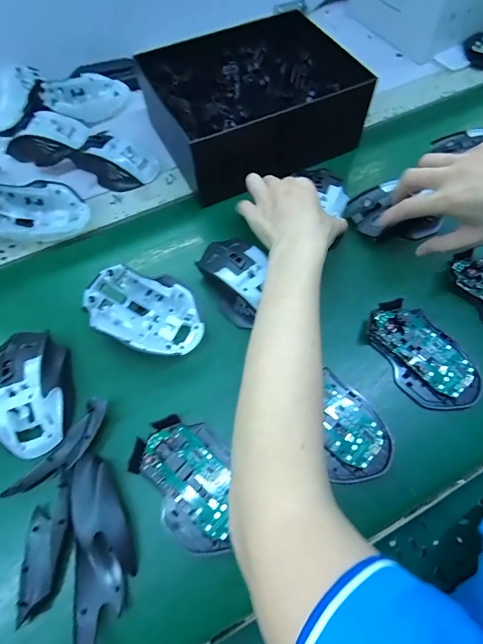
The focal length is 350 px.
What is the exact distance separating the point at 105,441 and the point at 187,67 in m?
0.440

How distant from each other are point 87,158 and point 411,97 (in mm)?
458

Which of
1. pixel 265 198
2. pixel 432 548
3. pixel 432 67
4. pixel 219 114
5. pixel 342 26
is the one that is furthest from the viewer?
pixel 342 26

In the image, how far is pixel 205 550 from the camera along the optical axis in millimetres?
270

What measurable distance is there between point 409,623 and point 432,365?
0.810ft

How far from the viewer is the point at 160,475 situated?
28.6cm

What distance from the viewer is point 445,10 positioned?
0.498 metres

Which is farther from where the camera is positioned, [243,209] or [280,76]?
[280,76]

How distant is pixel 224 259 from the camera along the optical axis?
35.6 cm

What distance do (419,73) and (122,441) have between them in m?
0.665

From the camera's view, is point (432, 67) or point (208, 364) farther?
point (432, 67)

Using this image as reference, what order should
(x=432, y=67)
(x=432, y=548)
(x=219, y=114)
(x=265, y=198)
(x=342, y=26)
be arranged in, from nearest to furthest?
(x=432, y=548) < (x=265, y=198) < (x=219, y=114) < (x=432, y=67) < (x=342, y=26)

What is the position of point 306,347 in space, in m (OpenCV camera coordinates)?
(0.042, 0.017, 0.224)

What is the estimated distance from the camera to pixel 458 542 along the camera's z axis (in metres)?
0.271

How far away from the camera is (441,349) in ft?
1.090

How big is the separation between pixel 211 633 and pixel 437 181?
1.342 feet

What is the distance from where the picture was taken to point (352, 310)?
362mm

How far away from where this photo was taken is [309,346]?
0.225 metres

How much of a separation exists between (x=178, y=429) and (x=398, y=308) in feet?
0.797

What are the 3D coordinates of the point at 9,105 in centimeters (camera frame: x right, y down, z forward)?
(-31.3, -29.4, 48.1)

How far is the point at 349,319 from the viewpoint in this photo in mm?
358

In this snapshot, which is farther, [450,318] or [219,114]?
[219,114]

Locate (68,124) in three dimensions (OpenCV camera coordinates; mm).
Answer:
(-216, -248, 444)
